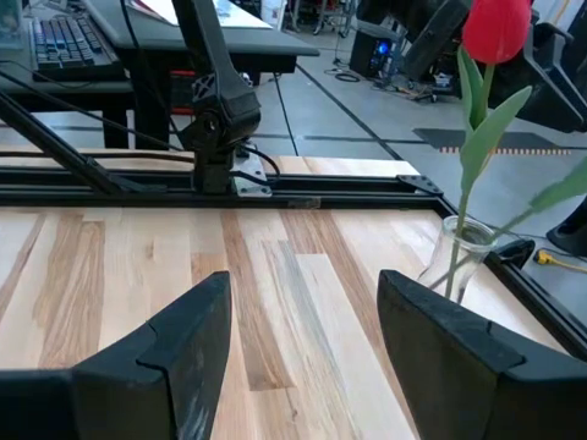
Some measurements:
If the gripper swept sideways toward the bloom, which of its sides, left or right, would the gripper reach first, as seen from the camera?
Left

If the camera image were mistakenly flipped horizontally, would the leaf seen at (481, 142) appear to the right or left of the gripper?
Left

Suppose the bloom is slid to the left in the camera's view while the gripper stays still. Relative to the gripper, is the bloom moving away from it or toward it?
Toward it

